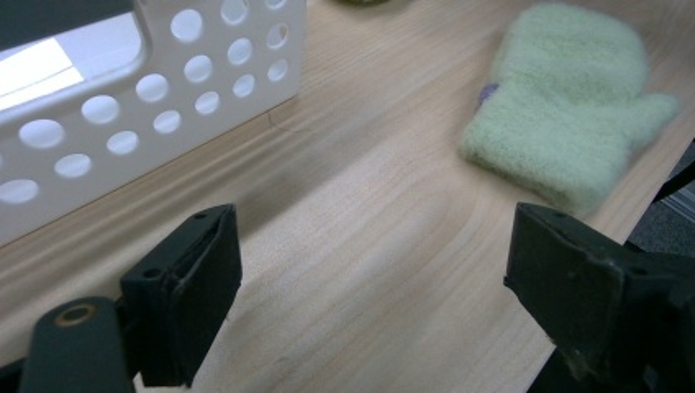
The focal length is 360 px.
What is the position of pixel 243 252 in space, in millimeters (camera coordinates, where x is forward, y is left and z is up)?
(121, 36, -19)

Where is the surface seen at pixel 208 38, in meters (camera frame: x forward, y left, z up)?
(0.104, 0.041, 0.047)

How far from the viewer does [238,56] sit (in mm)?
117

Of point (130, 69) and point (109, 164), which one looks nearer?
point (130, 69)

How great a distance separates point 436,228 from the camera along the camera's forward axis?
13.6cm

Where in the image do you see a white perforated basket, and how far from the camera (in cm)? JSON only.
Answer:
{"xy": [148, 99], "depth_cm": 10.6}

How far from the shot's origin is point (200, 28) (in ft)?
0.328

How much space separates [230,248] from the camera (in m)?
0.087

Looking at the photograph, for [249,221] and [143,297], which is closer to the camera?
[143,297]

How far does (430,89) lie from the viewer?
175mm

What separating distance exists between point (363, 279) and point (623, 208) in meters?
0.121

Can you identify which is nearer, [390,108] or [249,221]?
[249,221]

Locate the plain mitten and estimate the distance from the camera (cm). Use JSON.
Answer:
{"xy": [566, 105], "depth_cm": 16.2}

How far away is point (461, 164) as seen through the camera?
15.3 cm

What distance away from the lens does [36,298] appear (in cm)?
10.6

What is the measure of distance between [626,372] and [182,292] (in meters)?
0.080

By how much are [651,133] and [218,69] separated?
0.621ft

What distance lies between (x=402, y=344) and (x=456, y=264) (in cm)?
3.6

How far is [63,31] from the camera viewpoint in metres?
0.068
